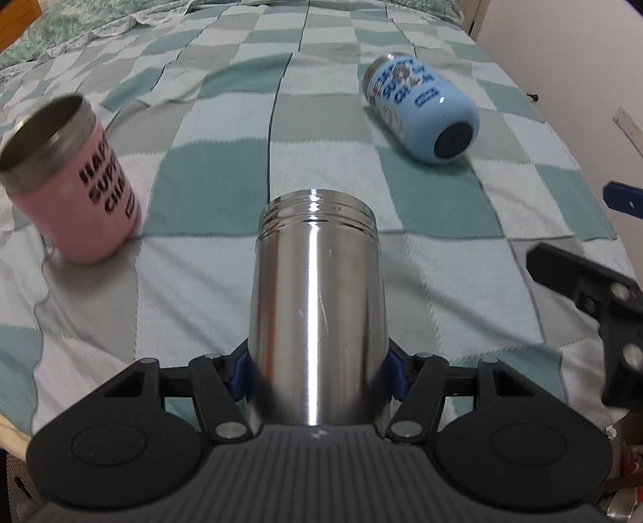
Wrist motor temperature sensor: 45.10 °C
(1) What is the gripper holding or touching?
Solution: It is holding a shiny silver metal cylinder with a threaded top.
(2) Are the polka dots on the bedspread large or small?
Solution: The bedspread has no polka dots; it has a patchwork of squares and rectangles.
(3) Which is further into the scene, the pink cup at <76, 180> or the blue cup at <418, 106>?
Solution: The blue cup
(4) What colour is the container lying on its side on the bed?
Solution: Light blue
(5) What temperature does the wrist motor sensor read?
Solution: 45.10 °C
